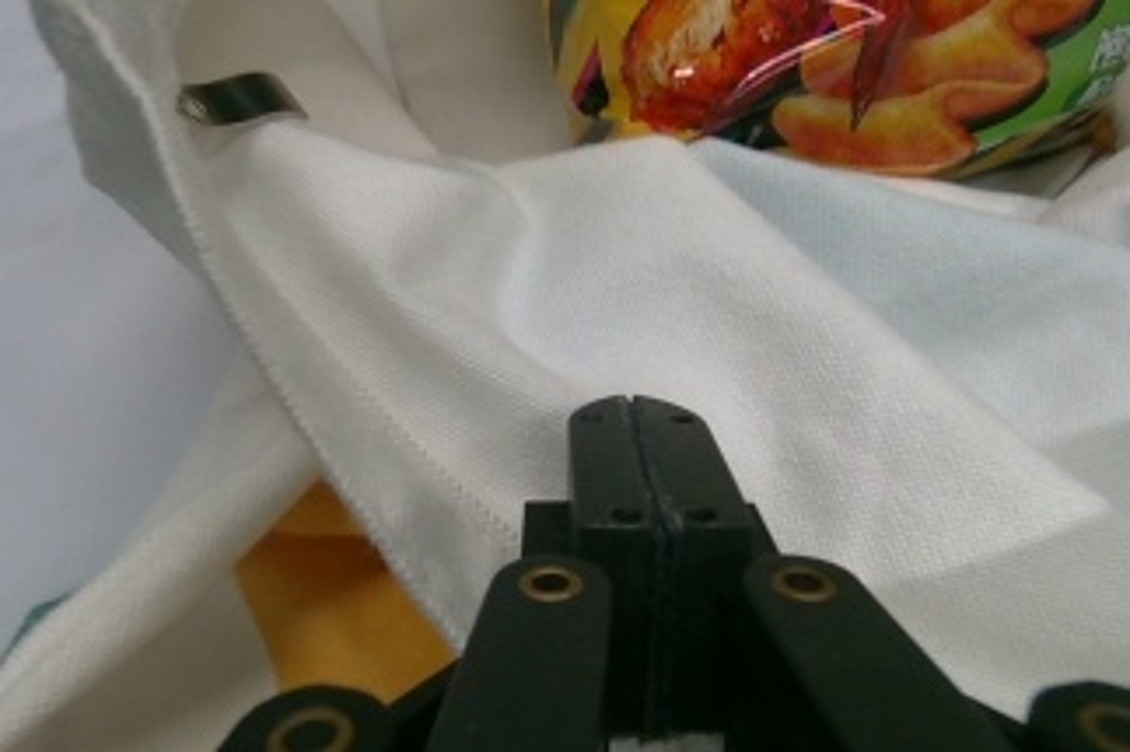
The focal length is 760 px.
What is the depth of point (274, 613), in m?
0.13
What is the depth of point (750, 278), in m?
0.11
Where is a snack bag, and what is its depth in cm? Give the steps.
Position in the image: (942, 89)
Edges: (565, 89), (1110, 89)
Size in pixels = 1110 − 565 = 545 px
Actual size ≈ 11.3 cm
Distance = focal length × actual size ÷ size in pixels = 760 × 11.3 ÷ 545 = 15.8 cm
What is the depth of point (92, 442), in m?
0.16
